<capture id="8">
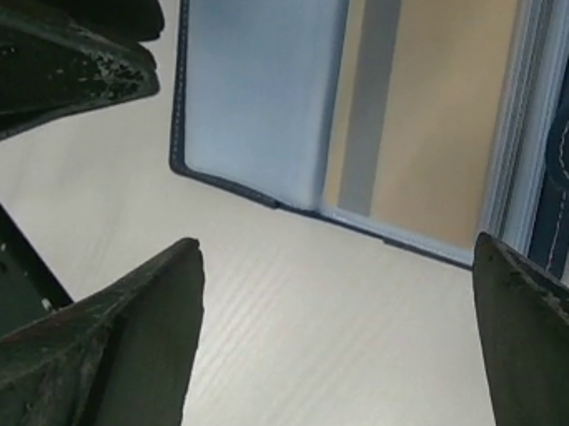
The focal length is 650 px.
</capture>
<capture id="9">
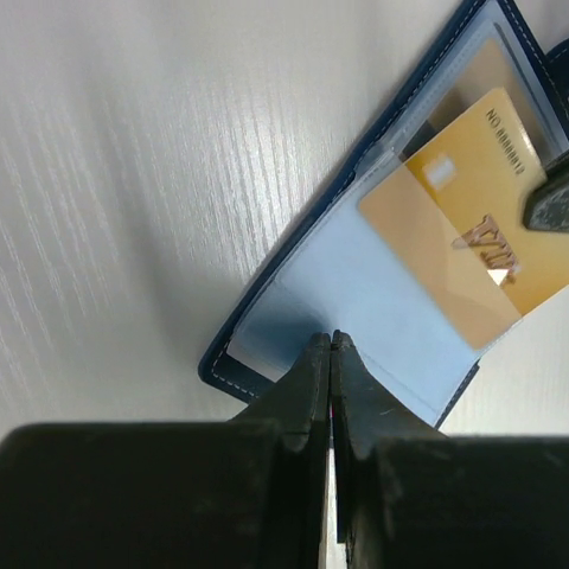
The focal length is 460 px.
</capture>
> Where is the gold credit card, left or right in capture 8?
Right.
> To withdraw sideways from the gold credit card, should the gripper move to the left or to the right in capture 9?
Left.
